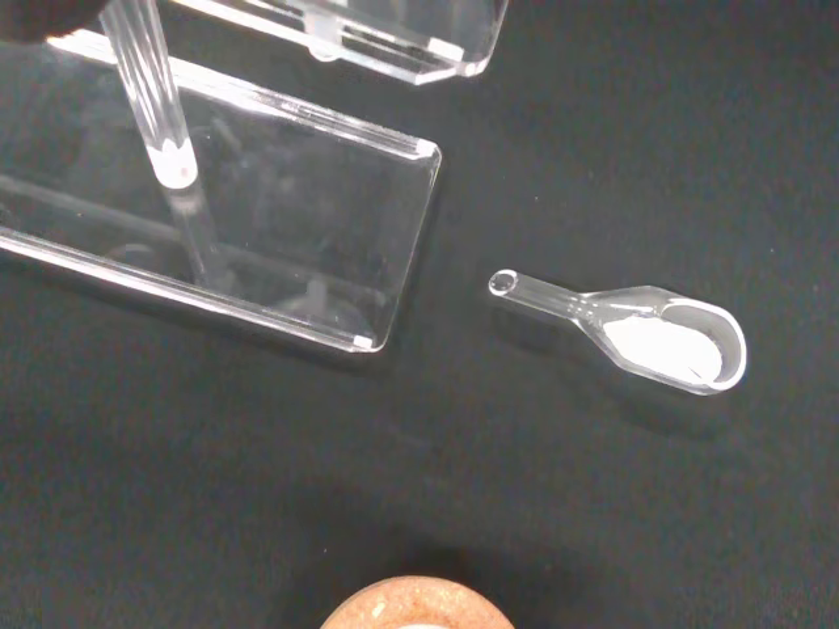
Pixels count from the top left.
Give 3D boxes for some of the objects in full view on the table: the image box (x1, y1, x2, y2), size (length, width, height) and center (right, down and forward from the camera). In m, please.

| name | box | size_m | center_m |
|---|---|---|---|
| glass weighing funnel | [489, 270, 747, 396] | [0.104, 0.032, 0.025] | [0.080, 0.005, 0.320] |

